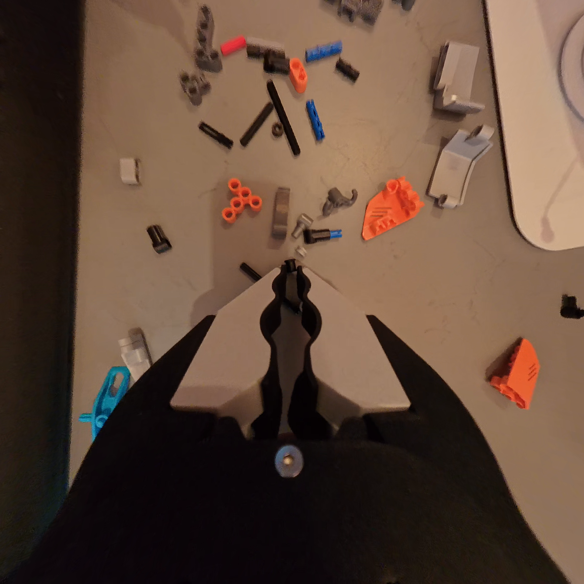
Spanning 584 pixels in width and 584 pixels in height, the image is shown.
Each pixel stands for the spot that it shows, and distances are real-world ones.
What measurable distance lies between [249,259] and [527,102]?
0.215 m

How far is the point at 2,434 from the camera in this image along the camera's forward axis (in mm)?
128

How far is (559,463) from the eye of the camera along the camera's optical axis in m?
0.173

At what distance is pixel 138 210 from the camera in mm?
152

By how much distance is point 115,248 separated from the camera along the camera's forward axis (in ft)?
0.496

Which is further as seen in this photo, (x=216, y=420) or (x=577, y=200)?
(x=577, y=200)

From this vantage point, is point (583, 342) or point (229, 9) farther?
point (583, 342)

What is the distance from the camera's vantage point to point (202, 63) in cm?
14.8

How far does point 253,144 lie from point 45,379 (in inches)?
7.19

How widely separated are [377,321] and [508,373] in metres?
0.133

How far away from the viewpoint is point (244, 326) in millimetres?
89

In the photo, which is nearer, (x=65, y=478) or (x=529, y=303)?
(x=65, y=478)

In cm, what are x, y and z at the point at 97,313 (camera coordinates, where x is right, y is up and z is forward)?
(-12.0, -1.3, 15.1)

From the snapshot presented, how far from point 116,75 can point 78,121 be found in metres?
0.036

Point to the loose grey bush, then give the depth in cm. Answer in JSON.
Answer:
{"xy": [301, 251], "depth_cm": 15.2}

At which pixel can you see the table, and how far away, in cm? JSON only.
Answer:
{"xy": [395, 300], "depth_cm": 16.5}

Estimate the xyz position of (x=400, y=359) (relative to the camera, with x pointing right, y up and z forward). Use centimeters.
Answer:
(3.4, -2.1, 7.6)

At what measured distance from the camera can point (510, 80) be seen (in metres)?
0.164

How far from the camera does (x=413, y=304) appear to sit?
16.6 centimetres
